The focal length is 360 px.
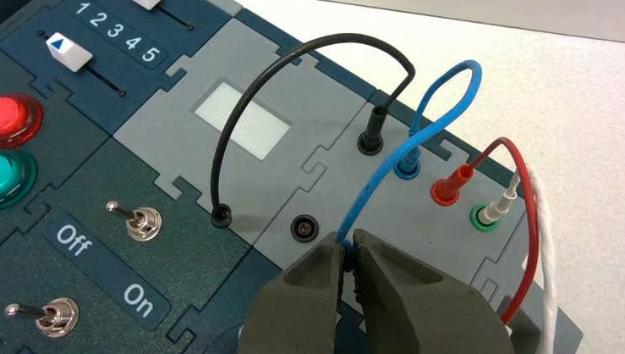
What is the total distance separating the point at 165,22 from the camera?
22.1 cm

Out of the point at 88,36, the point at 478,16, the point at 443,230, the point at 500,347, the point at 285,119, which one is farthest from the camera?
the point at 478,16

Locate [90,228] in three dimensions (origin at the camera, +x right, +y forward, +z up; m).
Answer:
(-0.109, 0.181, -0.025)

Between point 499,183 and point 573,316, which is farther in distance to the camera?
point 573,316

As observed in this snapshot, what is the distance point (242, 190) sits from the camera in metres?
0.184

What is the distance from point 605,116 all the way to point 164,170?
33.6cm

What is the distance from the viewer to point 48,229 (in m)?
0.181

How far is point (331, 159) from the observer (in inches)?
7.41

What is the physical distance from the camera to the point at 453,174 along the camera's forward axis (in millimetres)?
158

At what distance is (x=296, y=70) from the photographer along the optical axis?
207 millimetres

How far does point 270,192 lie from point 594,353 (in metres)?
0.240

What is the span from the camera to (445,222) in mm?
175

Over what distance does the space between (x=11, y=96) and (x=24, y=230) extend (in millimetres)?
76

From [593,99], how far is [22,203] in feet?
1.325

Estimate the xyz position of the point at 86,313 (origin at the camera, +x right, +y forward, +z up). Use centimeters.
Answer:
(-10.3, 16.7, -6.3)

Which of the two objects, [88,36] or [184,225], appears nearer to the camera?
[184,225]

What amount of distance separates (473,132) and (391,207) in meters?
0.148

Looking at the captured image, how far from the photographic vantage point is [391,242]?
173 millimetres

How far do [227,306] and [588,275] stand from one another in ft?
0.813

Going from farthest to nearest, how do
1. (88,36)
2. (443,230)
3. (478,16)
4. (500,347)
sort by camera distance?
(478,16)
(88,36)
(443,230)
(500,347)

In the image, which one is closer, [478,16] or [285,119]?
[285,119]

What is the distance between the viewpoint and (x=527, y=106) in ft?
0.953

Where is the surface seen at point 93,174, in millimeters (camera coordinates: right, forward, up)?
(-113, 190, 1)
